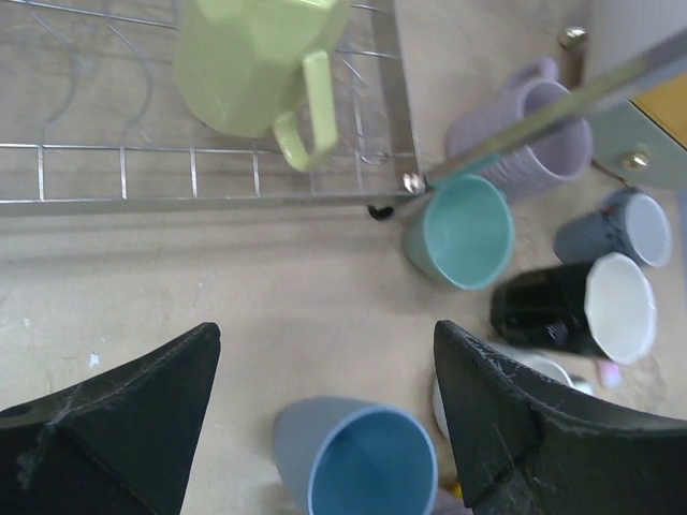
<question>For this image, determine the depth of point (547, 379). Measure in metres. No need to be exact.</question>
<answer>The camera is 0.09 m from point (547, 379).</answer>
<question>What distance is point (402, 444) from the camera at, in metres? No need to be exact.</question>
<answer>Roughly 0.25 m from the viewpoint.</answer>
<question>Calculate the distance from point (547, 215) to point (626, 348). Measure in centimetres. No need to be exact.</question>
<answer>Roughly 19 cm in a straight line.</answer>
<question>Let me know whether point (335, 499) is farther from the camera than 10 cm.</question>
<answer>yes</answer>
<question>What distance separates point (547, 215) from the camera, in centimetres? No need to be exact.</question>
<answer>Depth: 46 cm.</answer>
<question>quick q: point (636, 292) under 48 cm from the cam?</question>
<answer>yes</answer>
